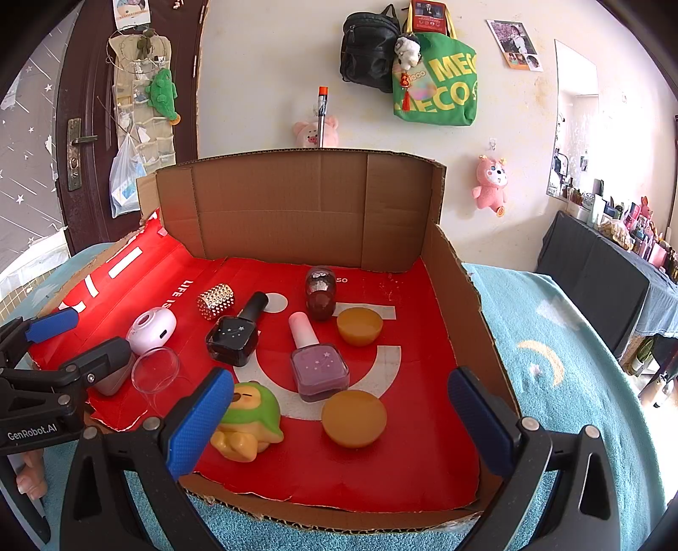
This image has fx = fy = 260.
> Depth-wise, how much farther is point (257,238) than point (255,362)?
Roughly 115 millimetres farther from the camera.
> camera distance: point (156,160) less than point (230,238)?
No.
> How far does point (286,120) lie from the point of view of this shot?
Depth: 944 millimetres.
> I want to know how far point (327,236) is from the camera.
It's roughly 288 millimetres from the lens.
> What is the depth value of point (517,240)?
About 1029 millimetres from the camera.
> Using depth, how far is point (156,160) from point (230,238)?
Just about 937 millimetres.
> So how far is point (257,238) from point (286,120)?
Looks like 962 millimetres.
> How far is point (517,240) to point (327,236)?
1164 millimetres
